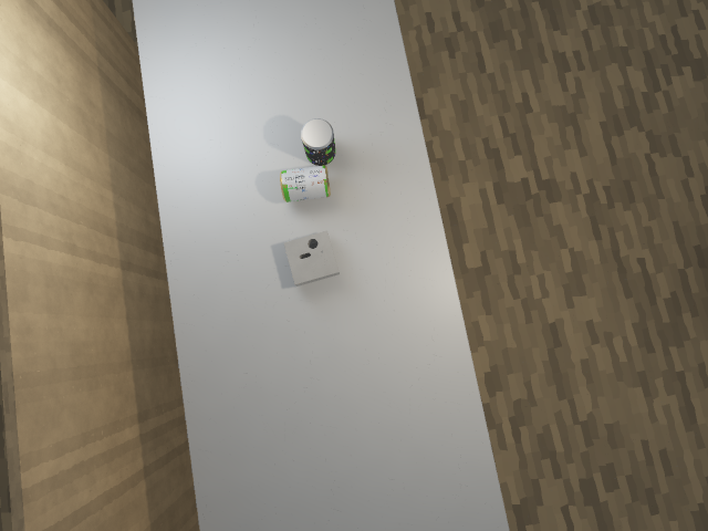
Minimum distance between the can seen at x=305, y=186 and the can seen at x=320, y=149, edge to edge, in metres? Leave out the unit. 0.014
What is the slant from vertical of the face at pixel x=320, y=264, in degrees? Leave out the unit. 90
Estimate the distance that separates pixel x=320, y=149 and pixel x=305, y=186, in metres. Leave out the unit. 0.088
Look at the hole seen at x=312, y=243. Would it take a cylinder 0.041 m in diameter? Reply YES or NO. NO
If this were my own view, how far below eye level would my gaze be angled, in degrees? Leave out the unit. 82
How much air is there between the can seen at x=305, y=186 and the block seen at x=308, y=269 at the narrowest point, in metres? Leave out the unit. 0.081
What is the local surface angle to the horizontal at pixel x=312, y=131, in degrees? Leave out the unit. 0
